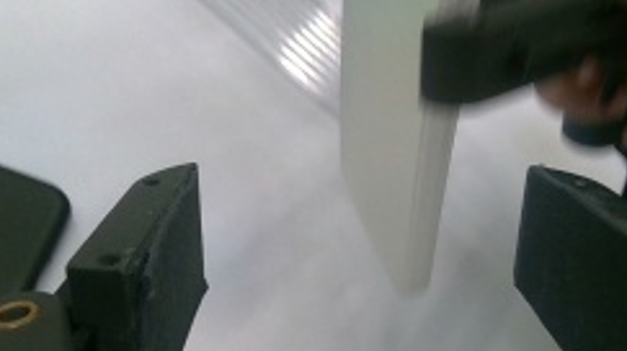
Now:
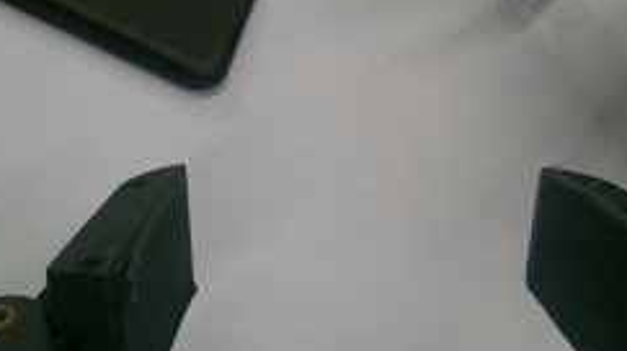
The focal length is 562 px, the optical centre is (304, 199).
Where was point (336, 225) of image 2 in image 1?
out of view
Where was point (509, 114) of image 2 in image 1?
[372, 300]
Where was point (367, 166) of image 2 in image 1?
out of view
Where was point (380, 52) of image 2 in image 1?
[217, 260]
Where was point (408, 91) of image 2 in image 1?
[248, 302]
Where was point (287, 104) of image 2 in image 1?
out of view
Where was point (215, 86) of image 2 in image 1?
out of view
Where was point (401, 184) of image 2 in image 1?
out of view
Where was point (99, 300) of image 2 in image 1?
on the gripper
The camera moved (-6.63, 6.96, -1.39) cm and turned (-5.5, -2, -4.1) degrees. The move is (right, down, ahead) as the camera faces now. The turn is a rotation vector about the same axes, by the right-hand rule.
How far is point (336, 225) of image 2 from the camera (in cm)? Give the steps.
Match in image 1: out of view, so can't triangulate
Depth: about 20.4 cm
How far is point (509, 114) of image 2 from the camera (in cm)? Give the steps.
Match in image 1: (372, 300)
Lens distortion: small
With the camera's turn undone = (372, 300) rotated by (5.5, 2, 4.1) degrees = (386, 251)
Disparity in y = 251 - 114 = 137 px
Pixels from centre = 251 - 199 = 52 px
Depth = (focal length * move down - pixels from centre * move ahead) / disparity = (562 * 6.96 - 52 * (-1.39)) / 137 = (3911.52 - (-72.28)) / 137 = 3983.8 / 137 = 29.1 cm
